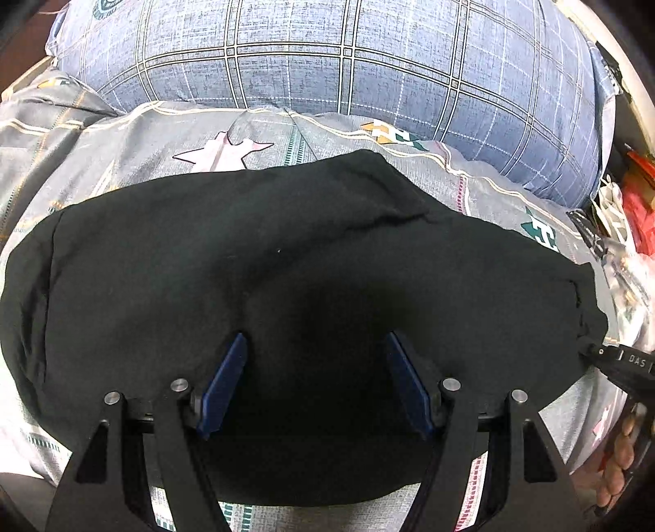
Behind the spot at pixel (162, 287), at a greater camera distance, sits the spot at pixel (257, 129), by 131 mm.
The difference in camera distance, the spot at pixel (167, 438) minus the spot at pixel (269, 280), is -75 mm.
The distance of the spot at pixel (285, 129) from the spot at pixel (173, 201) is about 171 mm.
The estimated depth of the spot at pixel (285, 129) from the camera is 243 mm.
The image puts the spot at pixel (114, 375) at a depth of 85 mm.
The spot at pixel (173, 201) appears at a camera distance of 122 mm.
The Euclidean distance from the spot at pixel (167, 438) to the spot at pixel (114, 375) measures 70 mm.
